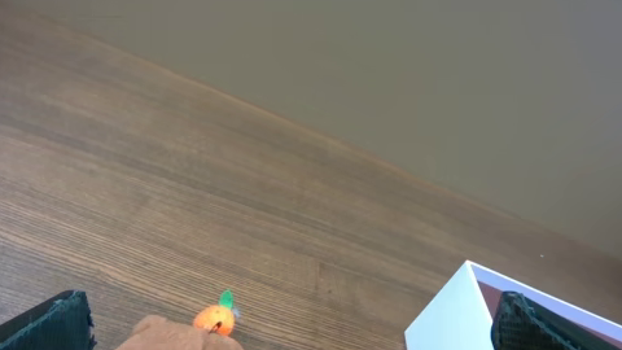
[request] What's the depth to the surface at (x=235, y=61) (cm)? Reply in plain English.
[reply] Maybe 58 centimeters.
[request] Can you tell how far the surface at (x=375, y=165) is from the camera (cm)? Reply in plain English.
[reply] It's about 62 centimeters away.
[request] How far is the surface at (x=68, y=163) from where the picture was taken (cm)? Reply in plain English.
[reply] Close to 35 centimeters.
